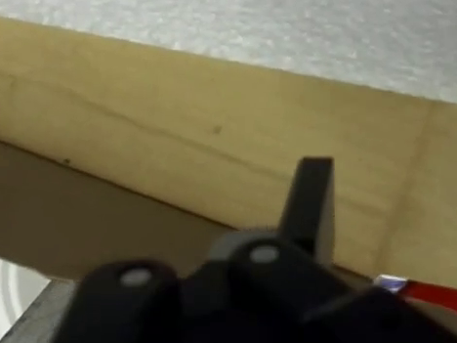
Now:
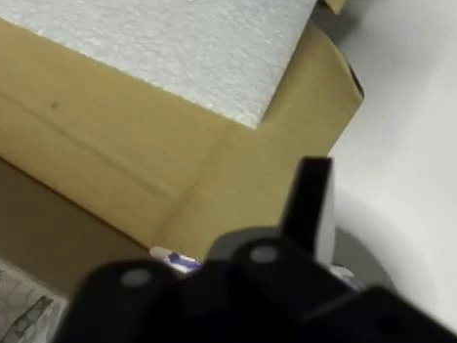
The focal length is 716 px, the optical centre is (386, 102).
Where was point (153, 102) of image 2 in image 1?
[332, 98]
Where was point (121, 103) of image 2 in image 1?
[294, 109]
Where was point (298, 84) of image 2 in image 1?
out of view
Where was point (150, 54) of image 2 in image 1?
[315, 39]
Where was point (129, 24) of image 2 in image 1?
[279, 8]
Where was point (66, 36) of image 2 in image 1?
[208, 43]
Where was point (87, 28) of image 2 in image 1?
[230, 27]
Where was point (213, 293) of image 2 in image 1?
on the gripper
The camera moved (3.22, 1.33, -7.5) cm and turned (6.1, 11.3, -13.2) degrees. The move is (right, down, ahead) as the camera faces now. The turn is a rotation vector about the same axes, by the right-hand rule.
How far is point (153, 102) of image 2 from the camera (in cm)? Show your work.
In image 1: (332, 98)
Lens distortion: small
Without the rotation = (332, 98) rotated by (-6.1, -11.3, 13.2) degrees = (180, 146)
Disparity in y = 146 - 102 = 44 px
Pixels from centre = 146 - 102 = 44 px
Depth = (focal length · move down - pixels from centre · move ahead) / disparity = (716 · 1.33 - 44 · (-7.5)) / 44 = (952.28 - (-330)) / 44 = 1282.28 / 44 = 29.1 cm
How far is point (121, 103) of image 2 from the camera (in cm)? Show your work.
In image 1: (294, 109)
Lens distortion: small
Without the rotation = (294, 109) rotated by (-6.1, -11.3, 13.2) degrees = (137, 148)
Disparity in y = 148 - 103 = 45 px
Pixels from centre = 148 - 102 = 46 px
Depth = (focal length · move down - pixels from centre · move ahead) / disparity = (716 · 1.33 - 46 · (-7.5)) / 45 = (952.28 - (-345)) / 45 = 1297.28 / 45 = 28.8 cm
